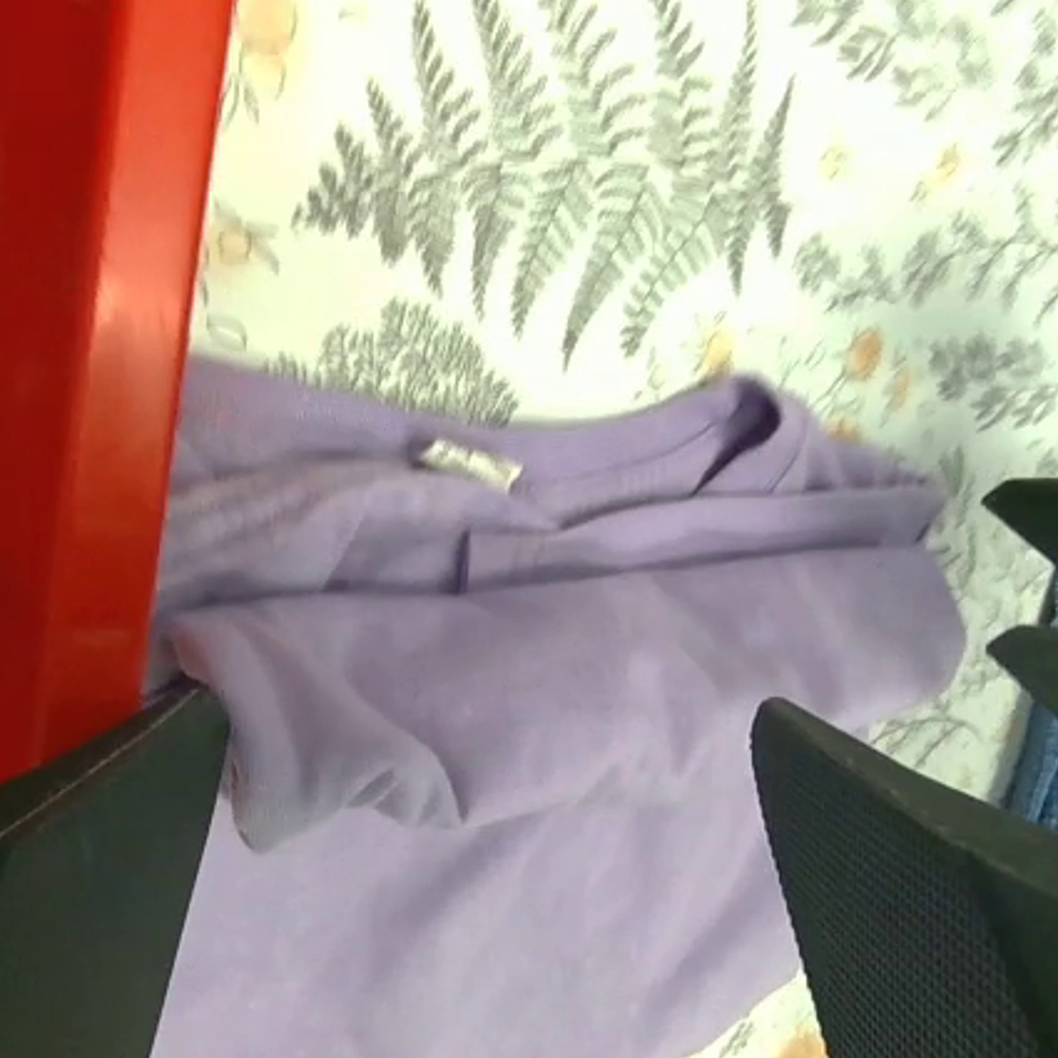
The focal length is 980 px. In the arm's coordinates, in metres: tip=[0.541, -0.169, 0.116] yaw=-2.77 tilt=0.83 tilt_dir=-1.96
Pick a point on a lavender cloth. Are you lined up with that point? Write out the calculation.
Lavender cloth: pixel (511, 902)
Where the gripper would land if lowered straight down: (324, 628)
Offset right in the image ≈ 0.068 m
Offset up in the image ≈ -0.105 m
Image right, in the arm's axes = (cos(yaw), sin(yaw)) = (cos(-2.77), sin(-2.77)) = (-0.932, -0.363)
Image up, in the arm's axes = (-sin(yaw), cos(yaw)) = (0.363, -0.932)
Move = offset right * image right + offset up * image up = 0.068 * (-0.932, -0.363) + (-0.105) * (0.363, -0.932) = (-0.101, 0.073) m
Target = tip + move = (0.541, -0.169) + (-0.101, 0.073) = (0.440, -0.096) m
Distance to move = sqrt((-0.101)^2 + 0.073^2) = 0.125 m
Lined up (within 0.02 m)? 0.125 >= 0.02, so no
